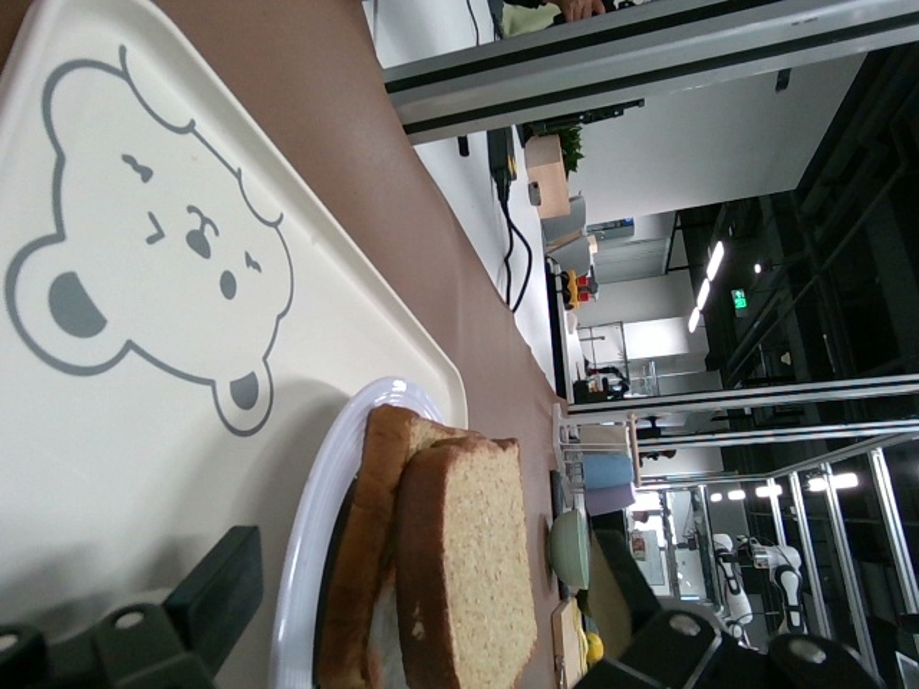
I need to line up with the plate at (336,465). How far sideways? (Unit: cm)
About 3.4 centimeters left.
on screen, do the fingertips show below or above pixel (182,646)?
In the image, the fingertips are above pixel (182,646).
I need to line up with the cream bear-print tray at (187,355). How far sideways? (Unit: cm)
About 7.9 centimeters left.
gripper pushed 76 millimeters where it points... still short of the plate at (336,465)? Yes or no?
No
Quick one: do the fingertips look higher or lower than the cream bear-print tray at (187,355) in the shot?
The fingertips are lower in the shot.
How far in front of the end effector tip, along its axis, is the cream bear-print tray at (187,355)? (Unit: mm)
Approx. 19 millimeters.
